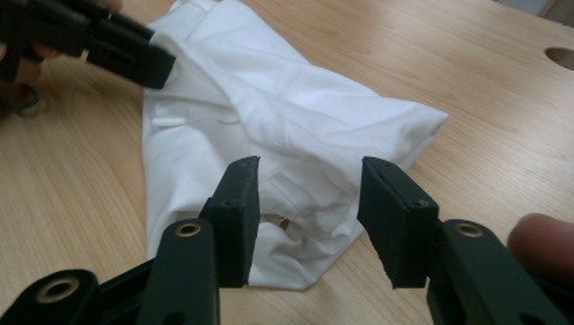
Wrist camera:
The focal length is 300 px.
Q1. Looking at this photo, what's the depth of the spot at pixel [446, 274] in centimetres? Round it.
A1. 7 cm

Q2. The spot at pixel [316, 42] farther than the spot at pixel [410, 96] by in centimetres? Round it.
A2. 4 cm

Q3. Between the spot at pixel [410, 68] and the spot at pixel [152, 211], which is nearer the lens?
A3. The spot at pixel [152, 211]

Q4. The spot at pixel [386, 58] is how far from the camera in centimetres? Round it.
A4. 27 cm

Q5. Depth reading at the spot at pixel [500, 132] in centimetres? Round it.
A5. 21 cm

